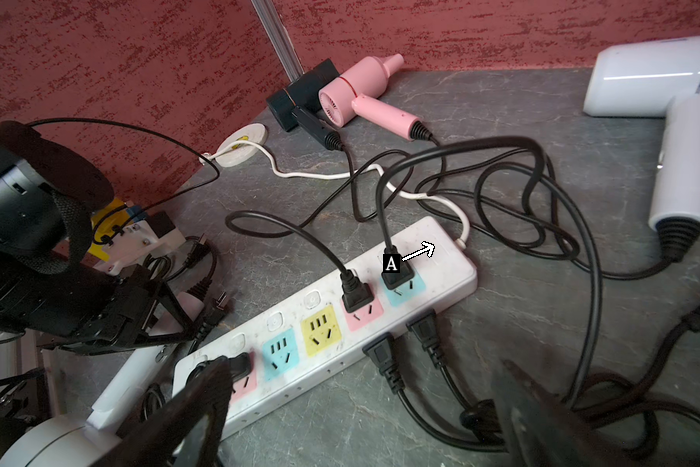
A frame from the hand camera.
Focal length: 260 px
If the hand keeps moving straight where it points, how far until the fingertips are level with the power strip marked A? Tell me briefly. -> Looks like 155 mm.
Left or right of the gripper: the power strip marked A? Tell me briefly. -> I'd say right.
